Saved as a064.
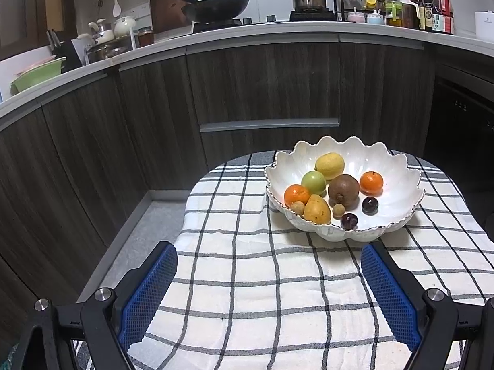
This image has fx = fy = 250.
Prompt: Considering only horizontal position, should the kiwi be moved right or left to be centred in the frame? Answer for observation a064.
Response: left

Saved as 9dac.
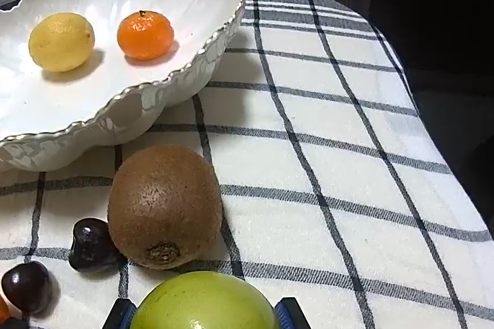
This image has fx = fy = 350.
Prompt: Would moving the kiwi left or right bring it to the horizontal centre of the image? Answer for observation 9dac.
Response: right

